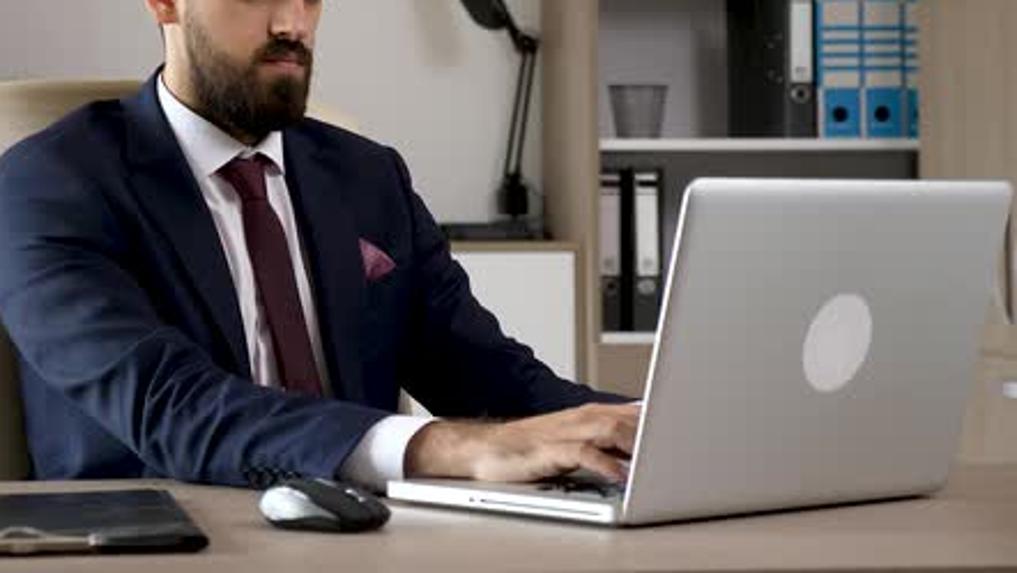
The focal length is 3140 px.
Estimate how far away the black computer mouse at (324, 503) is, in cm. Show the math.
Endpoints: (258, 502), (390, 511)
Actual size ≈ 11.8 cm
Size in the image = √((390 - 258)² + (511 - 502)²) = 132 px
Depth = focal length · actual size / size in the image = 3140 · 11.8 / 132 = 280.7 cm
